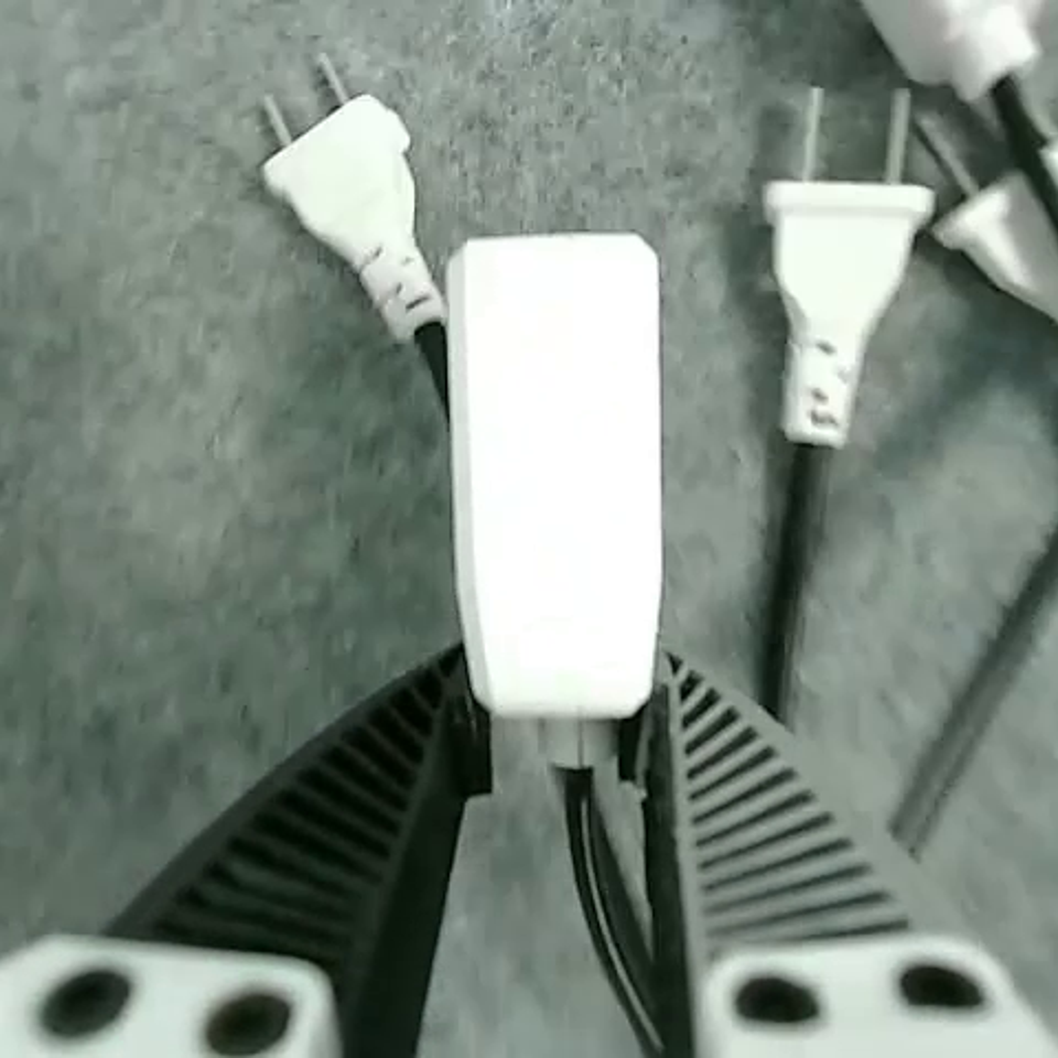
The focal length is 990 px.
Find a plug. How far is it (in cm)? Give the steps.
Position in the image: (843, 247)
Edges: (774, 237), (898, 284)
Apparent size = sqrt((898 - 774)^2 + (284 - 237)^2) = 133 px
Real size: about 2.0 cm
Distance from the camera = focal length * real size / apparent size = 990 * 2.0 / 133 = 14.9 cm
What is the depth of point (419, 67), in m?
0.172
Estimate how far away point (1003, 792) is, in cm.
16.0
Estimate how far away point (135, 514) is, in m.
0.193
